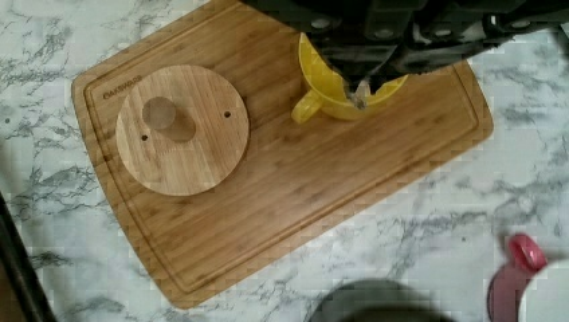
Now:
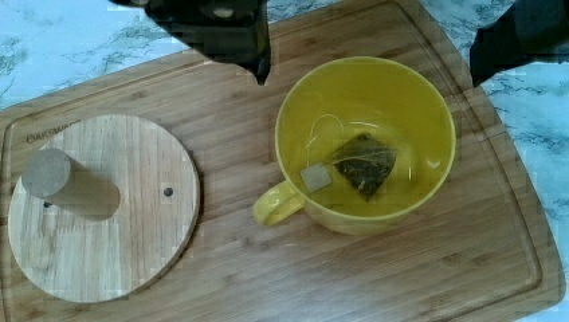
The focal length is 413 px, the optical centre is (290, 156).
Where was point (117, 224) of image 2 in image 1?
[199, 142]
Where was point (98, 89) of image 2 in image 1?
[145, 48]
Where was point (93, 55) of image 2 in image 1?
[126, 21]
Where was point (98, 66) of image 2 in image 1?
[134, 29]
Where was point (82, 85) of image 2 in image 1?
[131, 47]
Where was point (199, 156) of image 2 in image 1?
[237, 86]
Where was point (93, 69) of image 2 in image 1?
[130, 32]
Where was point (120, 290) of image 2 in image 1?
[213, 182]
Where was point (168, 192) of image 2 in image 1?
[227, 114]
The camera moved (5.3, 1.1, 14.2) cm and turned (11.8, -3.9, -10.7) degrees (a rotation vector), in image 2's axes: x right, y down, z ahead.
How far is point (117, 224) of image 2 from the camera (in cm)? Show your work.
Same point in image 1: (199, 142)
Lens distortion: small
Corrected for the turn = (199, 142) rotated by (-11.8, 3.9, 10.7) degrees = (223, 213)
Disparity in x = 223 - 117 = 106 px
Pixels from centre = 223 - 290 = -67 px
Depth = (focal length * move right - pixels from centre * move ahead) / disparity = (413 * 5.3 - (-67) * 14.2) / 106 = (2188.9 - (-951.4)) / 106 = 3140.3 / 106 = 29.6 cm
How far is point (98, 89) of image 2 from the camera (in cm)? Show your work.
Same point in image 1: (145, 48)
Lens distortion: small
Corrected for the turn = (145, 48) rotated by (-11.8, 3.9, 10.7) degrees = (194, 115)
Disparity in x = 194 - 98 = 96 px
Pixels from centre = 194 - 290 = -96 px
Depth = (focal length * move right - pixels from centre * move ahead) / disparity = (413 * 5.3 - (-96) * 14.2) / 96 = (2188.9 - (-1363.2)) / 96 = 3552.1 / 96 = 37.0 cm
